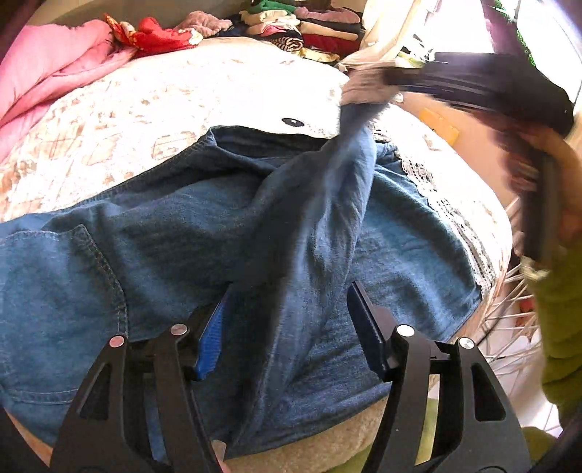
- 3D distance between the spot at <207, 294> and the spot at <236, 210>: 54 mm.
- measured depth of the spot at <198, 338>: 69 mm.
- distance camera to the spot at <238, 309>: 109 mm.
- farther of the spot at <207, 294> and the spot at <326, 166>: The spot at <326, 166>.
